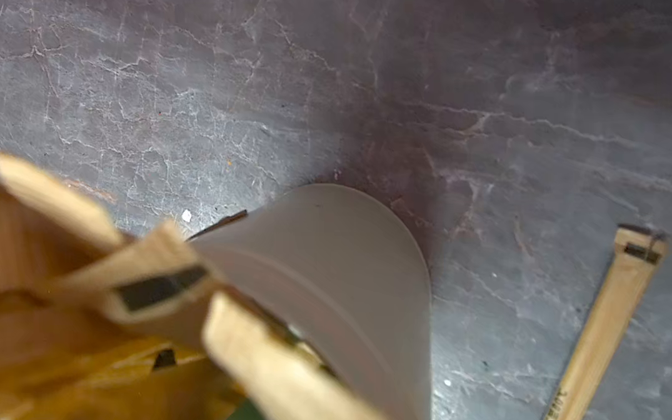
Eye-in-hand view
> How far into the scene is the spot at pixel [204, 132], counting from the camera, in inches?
Around 10.2 inches.
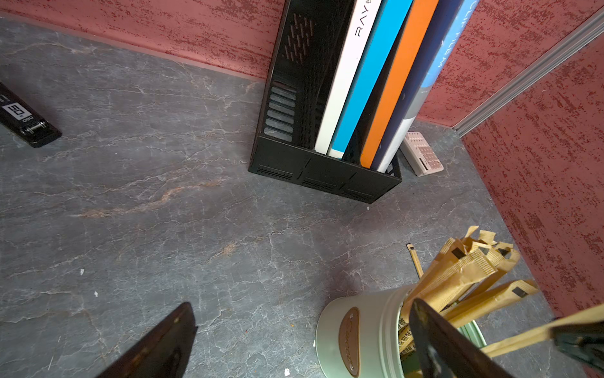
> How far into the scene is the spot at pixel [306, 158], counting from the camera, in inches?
Around 13.2 inches.
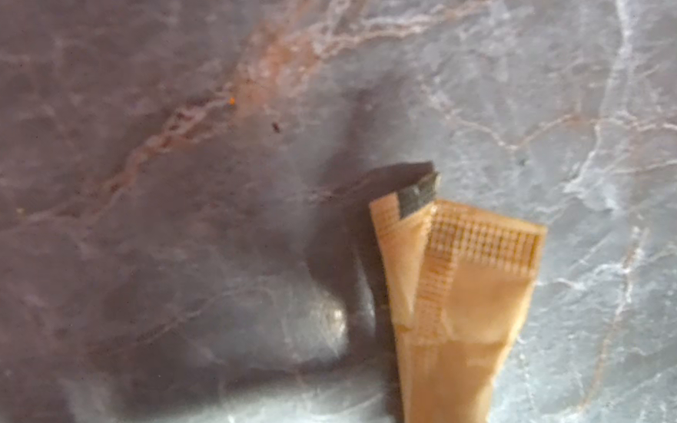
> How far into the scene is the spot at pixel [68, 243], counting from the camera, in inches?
Around 3.0 inches.
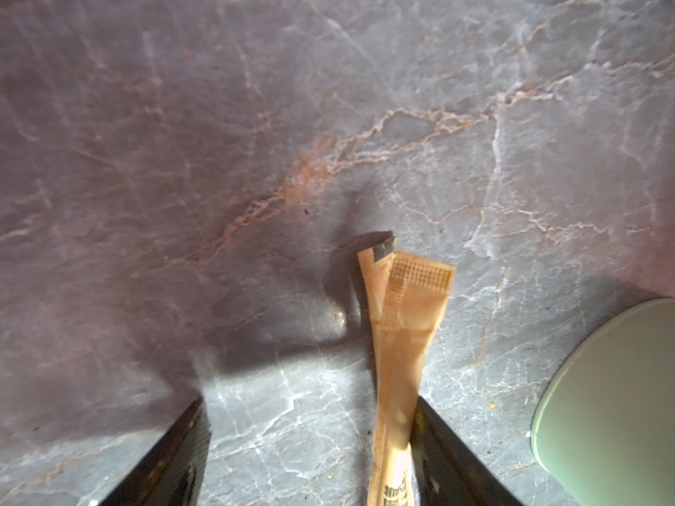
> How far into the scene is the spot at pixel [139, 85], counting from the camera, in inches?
Around 2.3 inches.
